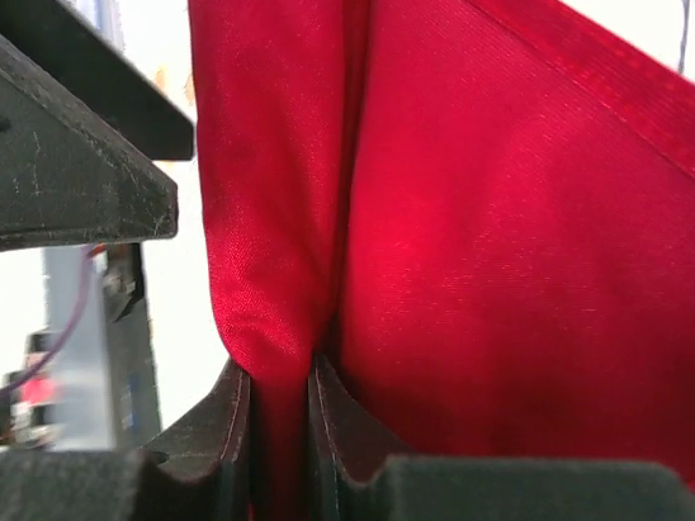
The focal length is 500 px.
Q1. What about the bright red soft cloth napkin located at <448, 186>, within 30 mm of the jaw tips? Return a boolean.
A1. False

